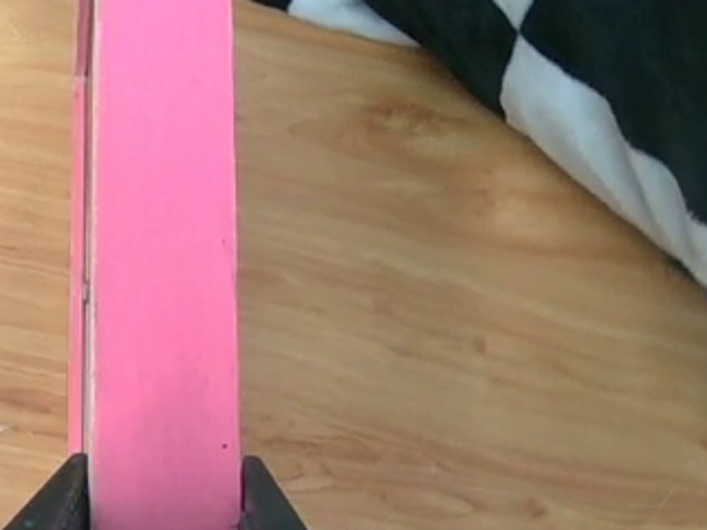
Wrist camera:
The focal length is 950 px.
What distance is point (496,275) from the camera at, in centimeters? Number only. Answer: 49.7
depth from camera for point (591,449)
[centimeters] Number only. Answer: 48.1
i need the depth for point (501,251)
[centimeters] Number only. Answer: 50.2
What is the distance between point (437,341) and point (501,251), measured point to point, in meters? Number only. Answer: 0.059
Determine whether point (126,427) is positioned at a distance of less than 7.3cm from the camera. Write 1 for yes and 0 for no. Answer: 0
